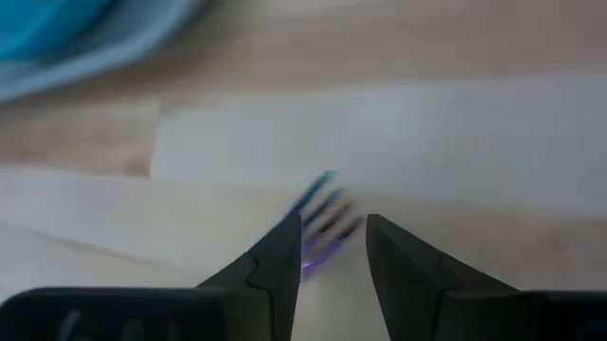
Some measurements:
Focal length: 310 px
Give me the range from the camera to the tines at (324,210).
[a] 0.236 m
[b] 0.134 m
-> b
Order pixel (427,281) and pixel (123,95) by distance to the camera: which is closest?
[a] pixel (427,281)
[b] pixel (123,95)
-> a
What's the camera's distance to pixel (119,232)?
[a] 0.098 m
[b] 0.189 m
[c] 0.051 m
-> b
